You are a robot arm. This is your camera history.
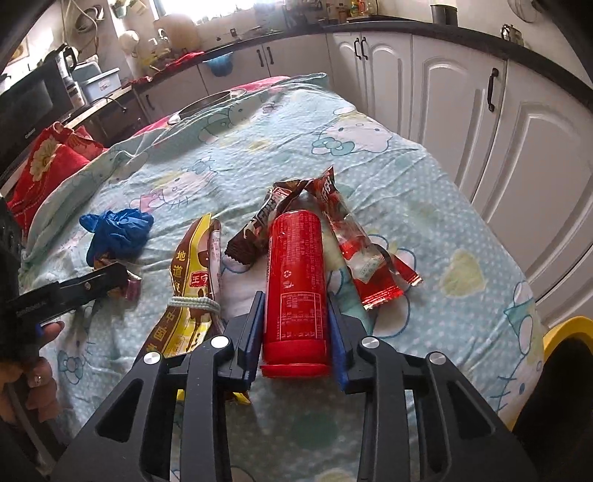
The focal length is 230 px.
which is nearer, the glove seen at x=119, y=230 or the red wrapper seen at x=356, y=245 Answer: red wrapper
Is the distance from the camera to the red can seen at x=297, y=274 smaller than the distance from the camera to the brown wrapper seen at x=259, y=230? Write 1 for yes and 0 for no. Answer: 1
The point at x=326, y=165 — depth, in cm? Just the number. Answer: 19.9
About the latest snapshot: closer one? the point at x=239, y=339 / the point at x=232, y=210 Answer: point at x=239, y=339
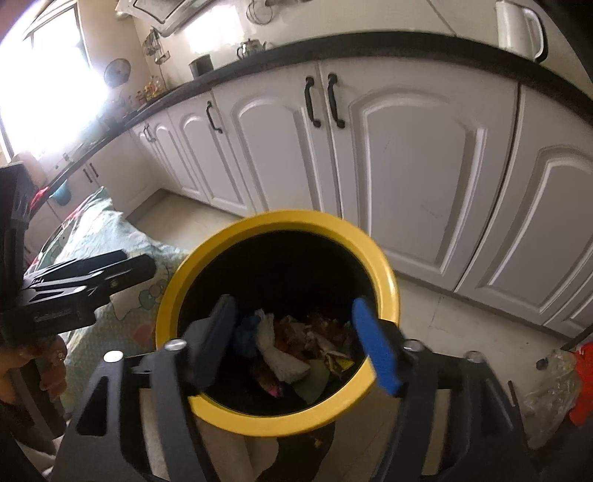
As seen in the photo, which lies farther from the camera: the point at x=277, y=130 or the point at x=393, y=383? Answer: point at x=277, y=130
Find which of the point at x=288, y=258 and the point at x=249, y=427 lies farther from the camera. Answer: point at x=288, y=258
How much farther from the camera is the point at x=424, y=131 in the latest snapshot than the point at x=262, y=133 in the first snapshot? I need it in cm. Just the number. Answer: 7.8
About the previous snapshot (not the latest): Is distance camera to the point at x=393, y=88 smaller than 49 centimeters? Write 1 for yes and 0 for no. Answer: 0
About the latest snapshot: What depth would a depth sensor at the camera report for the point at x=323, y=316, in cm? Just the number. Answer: 39.5
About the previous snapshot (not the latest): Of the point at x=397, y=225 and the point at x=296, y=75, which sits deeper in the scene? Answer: point at x=296, y=75
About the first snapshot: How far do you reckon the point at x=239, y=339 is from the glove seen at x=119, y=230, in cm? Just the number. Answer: 16.2
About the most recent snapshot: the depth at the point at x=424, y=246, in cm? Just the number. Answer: 53.5
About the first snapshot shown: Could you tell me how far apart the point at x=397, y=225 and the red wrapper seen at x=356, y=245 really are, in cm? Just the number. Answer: 4.0
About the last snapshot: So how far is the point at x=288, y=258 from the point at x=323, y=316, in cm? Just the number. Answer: 13.7
